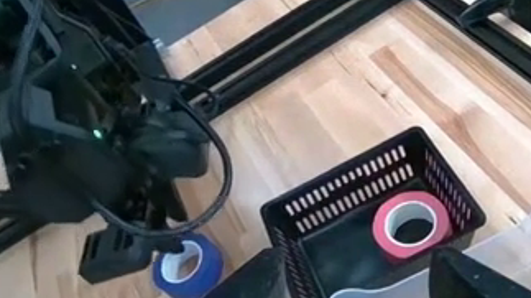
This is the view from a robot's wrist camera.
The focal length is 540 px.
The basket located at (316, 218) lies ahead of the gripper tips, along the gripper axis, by 33.7 cm.
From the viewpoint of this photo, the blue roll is 48.1 cm away.
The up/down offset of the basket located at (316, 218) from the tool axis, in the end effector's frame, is 14.8 cm down.
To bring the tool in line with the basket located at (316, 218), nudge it left.
